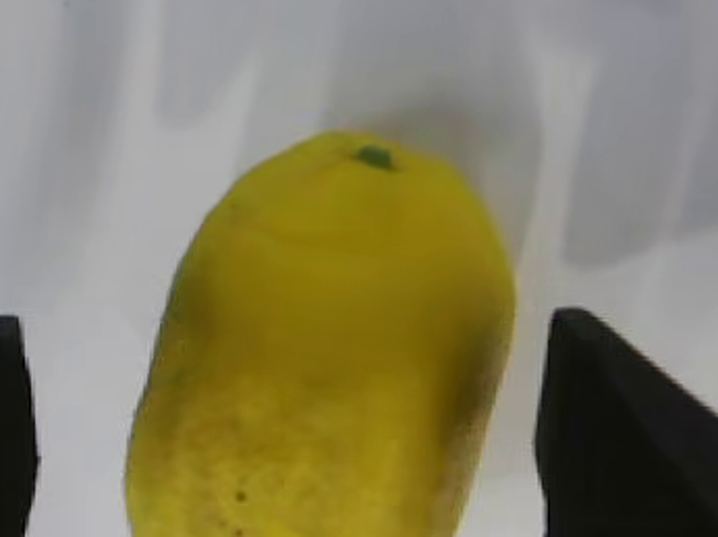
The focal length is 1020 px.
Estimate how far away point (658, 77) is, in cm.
13.6
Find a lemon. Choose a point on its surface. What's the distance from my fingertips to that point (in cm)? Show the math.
Where the fingertips would meet: pixel (279, 383), depth ≈ 12.1 cm
Lemon: pixel (322, 390), depth ≈ 11.4 cm
Ahead = object depth - fingertip depth = 11.4 - 12.1 = -0.7 cm
Right of the fingertips ≈ 0.5 cm
Down from the fingertips ≈ -0.1 cm
Straight-line distance = √(ahead² + right² + down²) = √((-0.7)² + 0.5² + (-0.1)²) = 0.9 cm
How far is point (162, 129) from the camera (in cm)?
16.2
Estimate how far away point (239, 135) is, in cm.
15.8
